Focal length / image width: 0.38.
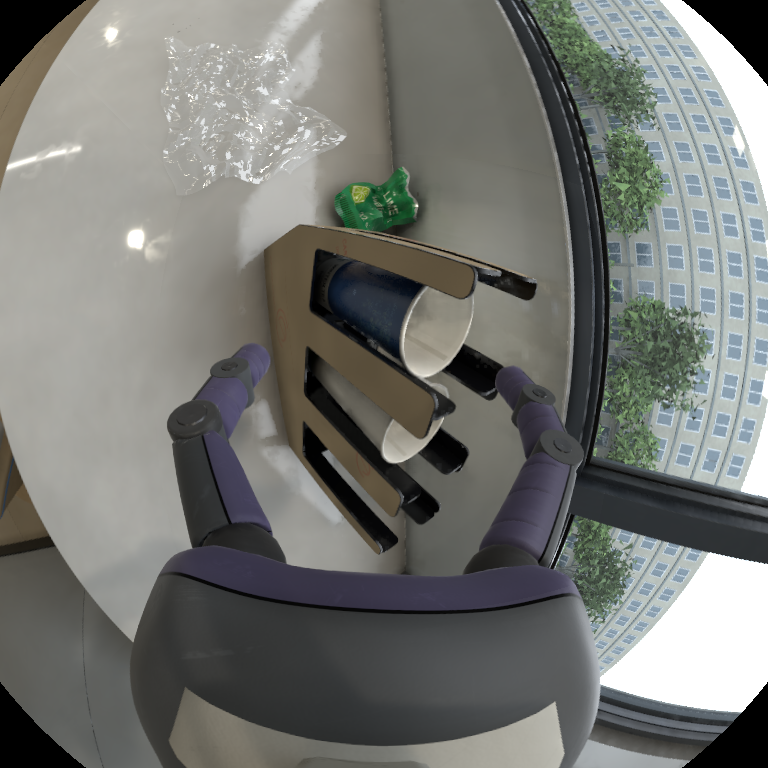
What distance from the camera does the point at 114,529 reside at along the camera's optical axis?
239mm

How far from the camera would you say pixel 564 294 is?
12.09 inches

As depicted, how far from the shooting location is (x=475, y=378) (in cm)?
25.7

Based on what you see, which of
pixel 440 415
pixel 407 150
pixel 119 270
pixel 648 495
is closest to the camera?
pixel 440 415

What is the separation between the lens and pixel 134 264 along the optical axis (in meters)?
0.23

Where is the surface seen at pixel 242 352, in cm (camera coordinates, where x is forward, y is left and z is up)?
(12.1, 6.4, 1.4)

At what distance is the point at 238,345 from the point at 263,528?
0.34 meters

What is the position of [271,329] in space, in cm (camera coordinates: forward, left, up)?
(36.8, 15.1, 7.3)

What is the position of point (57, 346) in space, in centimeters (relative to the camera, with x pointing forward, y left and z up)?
(18.1, 37.2, 4.3)

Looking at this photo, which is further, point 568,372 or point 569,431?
point 569,431

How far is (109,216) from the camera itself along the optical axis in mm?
194

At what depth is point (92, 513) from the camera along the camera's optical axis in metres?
0.22

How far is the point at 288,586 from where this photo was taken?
0.04 metres

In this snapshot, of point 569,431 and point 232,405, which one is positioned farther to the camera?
point 569,431

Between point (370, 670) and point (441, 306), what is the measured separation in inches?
10.92

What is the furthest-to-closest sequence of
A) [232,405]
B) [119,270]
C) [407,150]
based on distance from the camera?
1. [407,150]
2. [119,270]
3. [232,405]

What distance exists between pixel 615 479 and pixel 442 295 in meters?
0.37

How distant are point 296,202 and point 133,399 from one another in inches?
13.61

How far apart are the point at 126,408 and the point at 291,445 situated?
239mm

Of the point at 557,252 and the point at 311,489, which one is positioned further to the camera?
the point at 311,489

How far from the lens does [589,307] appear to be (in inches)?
11.85

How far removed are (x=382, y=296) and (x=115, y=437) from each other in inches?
13.83

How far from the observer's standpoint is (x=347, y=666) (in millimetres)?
22
